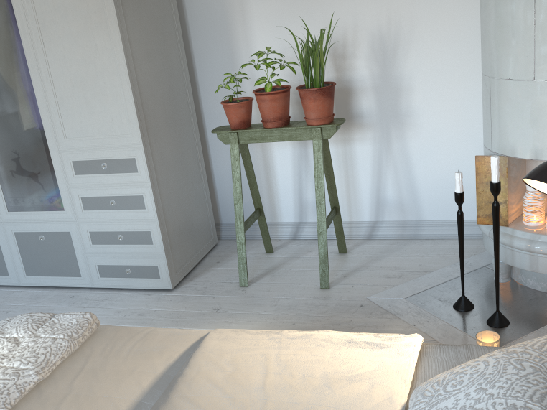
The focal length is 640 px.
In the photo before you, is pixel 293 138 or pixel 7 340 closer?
pixel 7 340

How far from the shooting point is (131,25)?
2.97 meters

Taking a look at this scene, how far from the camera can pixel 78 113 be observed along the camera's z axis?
3092 mm

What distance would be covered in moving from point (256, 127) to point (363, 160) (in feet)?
2.35

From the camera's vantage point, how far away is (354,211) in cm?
363

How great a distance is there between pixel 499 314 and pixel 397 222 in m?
1.09

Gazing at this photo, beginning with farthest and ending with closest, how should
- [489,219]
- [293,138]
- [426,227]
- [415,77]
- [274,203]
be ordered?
[274,203] > [426,227] > [415,77] > [293,138] > [489,219]

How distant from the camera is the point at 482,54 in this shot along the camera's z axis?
2.66 metres

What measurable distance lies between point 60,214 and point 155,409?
2.18m

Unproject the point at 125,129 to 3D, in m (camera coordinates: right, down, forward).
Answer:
(-0.70, -0.36, 3.04)

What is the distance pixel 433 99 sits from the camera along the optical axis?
328 cm

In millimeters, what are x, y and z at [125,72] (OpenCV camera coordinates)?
(-675, -608, 2933)

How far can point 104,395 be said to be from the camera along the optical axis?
4.93 ft

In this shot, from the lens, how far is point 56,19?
295cm

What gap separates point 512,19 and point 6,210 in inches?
105

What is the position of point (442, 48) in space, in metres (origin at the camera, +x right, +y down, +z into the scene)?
(0.85, -0.79, 3.18)

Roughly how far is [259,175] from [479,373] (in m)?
2.69

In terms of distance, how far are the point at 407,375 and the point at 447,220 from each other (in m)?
2.19

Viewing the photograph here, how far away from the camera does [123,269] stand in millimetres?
3341

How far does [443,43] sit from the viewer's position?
317cm

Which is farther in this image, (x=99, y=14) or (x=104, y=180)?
(x=104, y=180)

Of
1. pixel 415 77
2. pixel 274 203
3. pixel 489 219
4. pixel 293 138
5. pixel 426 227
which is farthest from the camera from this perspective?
pixel 274 203

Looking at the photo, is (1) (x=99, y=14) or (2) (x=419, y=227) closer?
(1) (x=99, y=14)
